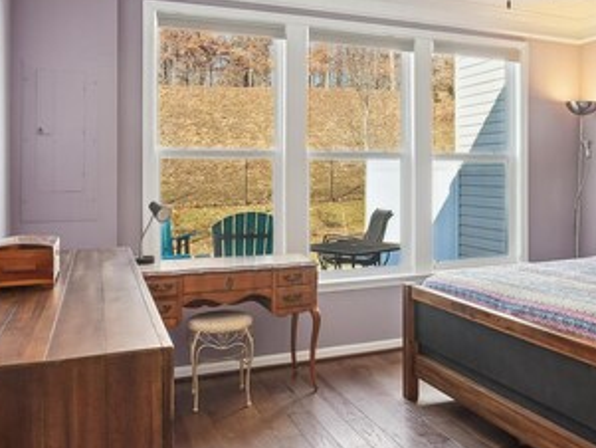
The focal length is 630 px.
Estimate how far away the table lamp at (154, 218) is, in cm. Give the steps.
Edge pixels: (160, 202), (145, 264)
Physical size ≈ 36.9 cm
Size in pixels = sqrt((160 - 145)^2 + (264 - 202)^2) = 64 px
Distance = focal length * physical size / size in pixels = 630 * 36.9 / 64 = 363.2 cm
